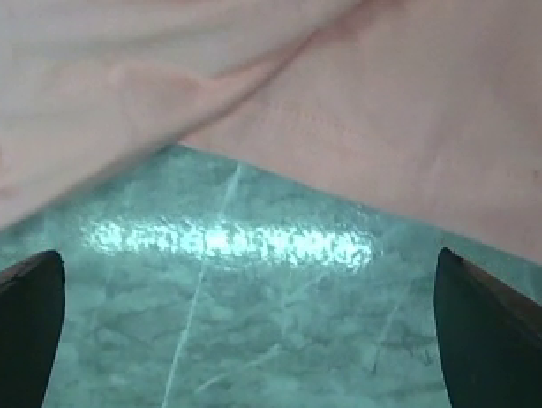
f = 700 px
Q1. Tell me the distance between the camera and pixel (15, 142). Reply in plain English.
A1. The image puts pixel (15, 142) at a depth of 29.5 centimetres.

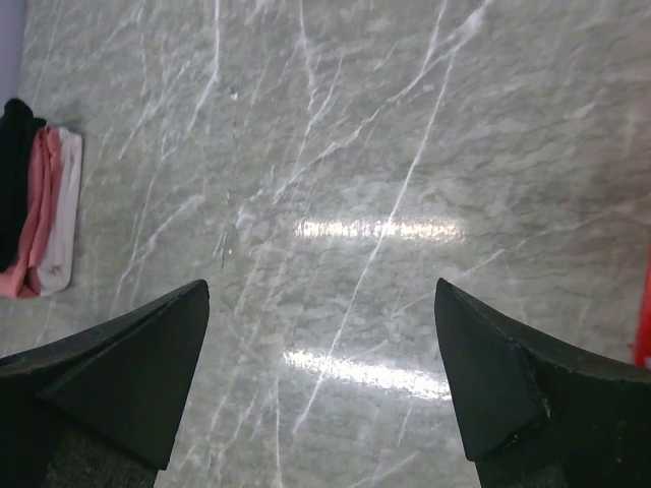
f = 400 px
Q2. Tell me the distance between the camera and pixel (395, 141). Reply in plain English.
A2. The image puts pixel (395, 141) at a depth of 31.2 centimetres.

